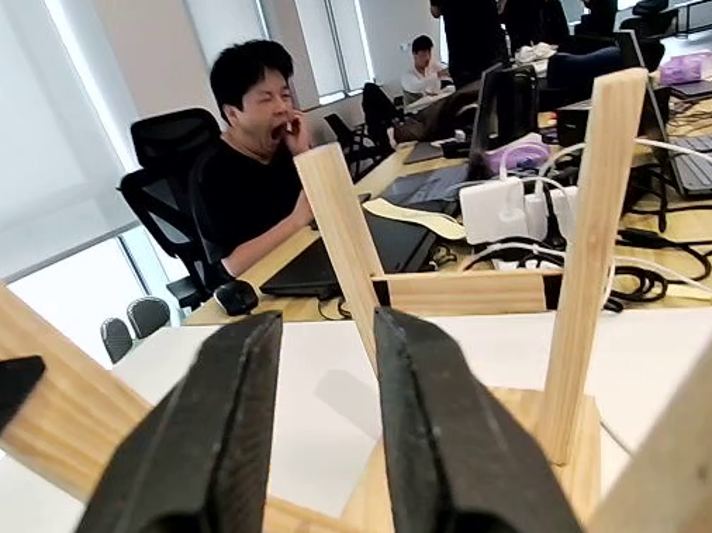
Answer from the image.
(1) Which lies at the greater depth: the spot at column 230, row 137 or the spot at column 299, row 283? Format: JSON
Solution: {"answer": "spot at column 230, row 137"}
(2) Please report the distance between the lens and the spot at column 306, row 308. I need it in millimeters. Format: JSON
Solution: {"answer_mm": 631}
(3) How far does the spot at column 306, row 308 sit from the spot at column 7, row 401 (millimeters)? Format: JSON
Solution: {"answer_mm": 518}
